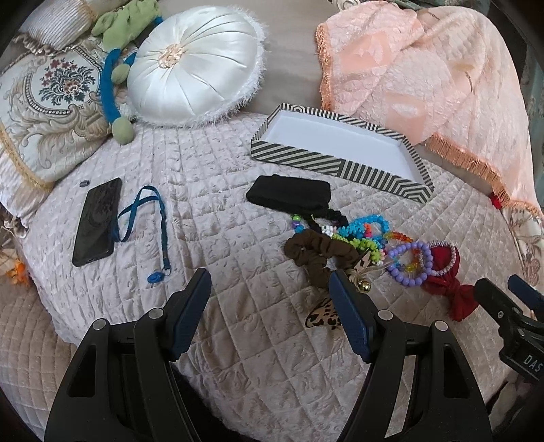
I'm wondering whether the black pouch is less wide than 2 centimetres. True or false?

False.

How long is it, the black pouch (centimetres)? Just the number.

10.2

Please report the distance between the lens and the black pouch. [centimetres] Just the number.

24.7

